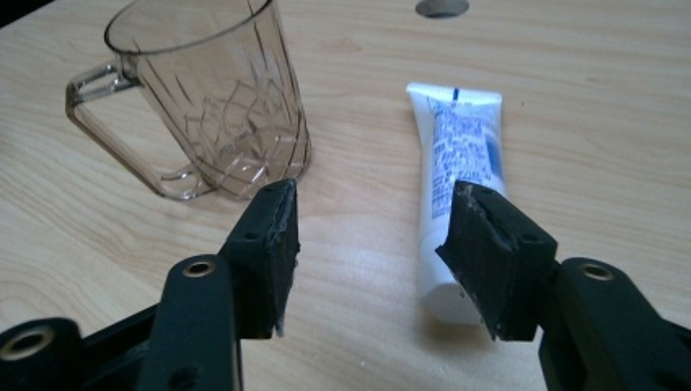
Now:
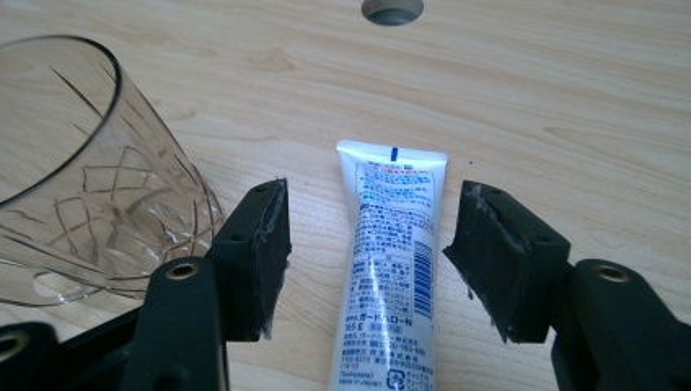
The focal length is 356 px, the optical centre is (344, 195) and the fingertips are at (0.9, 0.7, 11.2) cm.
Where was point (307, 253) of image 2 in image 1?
[384, 168]
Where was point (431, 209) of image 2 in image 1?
[492, 135]
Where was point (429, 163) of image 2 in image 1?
[486, 101]
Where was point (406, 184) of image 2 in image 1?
[467, 118]
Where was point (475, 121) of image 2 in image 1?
[523, 76]
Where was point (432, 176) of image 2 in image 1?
[490, 111]
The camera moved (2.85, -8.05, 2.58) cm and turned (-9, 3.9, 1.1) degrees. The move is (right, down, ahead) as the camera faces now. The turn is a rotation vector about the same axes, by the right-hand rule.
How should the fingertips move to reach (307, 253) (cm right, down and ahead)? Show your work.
Match in image 1: (384, 168)
Lens distortion: small
Without the rotation = (384, 168) rotated by (9, -3.9, -1.1) degrees = (359, 110)
Parallax in y = 110 - 253 = -143 px
Pixels from centre = 110 - 195 = -85 px
Depth = (focal length * move down - pixels from centre * move ahead) / parallax = (356 * (-8.05) - (-85) * 2.58) / (-143) = (-2865.8 - (-219.3)) / (-143) = -2646.5 / (-143) = 18.5 cm
Right of the camera = (x - centre x) * depth / focal length = (307 - 344) * 18.5 / 356 = -1.9 cm
Down from the camera = (y - centre y) * depth / focal length = (253 - 195) * 18.5 / 356 = 3.0 cm
From the fingertips = (right, down, depth) - fingertips = (-1.9, 3.0, 18.5) - (0.9, 0.7, 11.2) = (-2.8, 2.3, 7.3) cm
Between the fingers? no
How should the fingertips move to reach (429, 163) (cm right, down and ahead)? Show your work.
Match in image 1: (486, 101)
Lens distortion: small
Without the rotation = (486, 101) rotated by (9, -3.9, -1.1) degrees = (463, 39)
Parallax in y = 39 - 163 = -124 px
Pixels from centre = 39 - 195 = -156 px
Depth = (focal length * move down - pixels from centre * move ahead) / parallax = (356 * (-8.05) - (-156) * 2.58) / (-124) = (-2865.8 - (-402.48)) / (-124) = -2463.32 / (-124) = 19.9 cm
Right of the camera = (x - centre x) * depth / focal length = (429 - 344) * 19.9 / 356 = 4.8 cm
Down from the camera = (y - centre y) * depth / focal length = (163 - 195) * 19.9 / 356 = -1.8 cm
From the fingertips = (right, down, depth) - fingertips = (4.8, -1.8, 19.9) - (0.9, 0.7, 11.2) = (3.9, -2.5, 8.7) cm
Between the fingers? no
